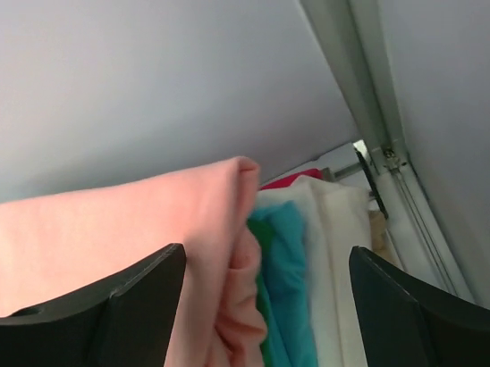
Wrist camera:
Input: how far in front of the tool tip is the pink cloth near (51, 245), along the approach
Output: 0.03 meters
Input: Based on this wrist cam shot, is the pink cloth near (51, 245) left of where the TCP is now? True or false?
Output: True
